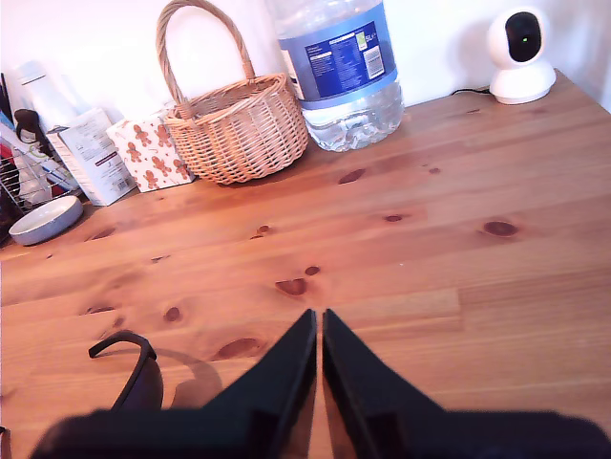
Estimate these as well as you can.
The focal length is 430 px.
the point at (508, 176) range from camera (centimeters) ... 45.6
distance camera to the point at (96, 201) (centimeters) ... 81.4
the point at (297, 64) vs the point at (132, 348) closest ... point at (132, 348)
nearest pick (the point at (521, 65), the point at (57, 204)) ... point at (521, 65)
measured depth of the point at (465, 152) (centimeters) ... 53.2
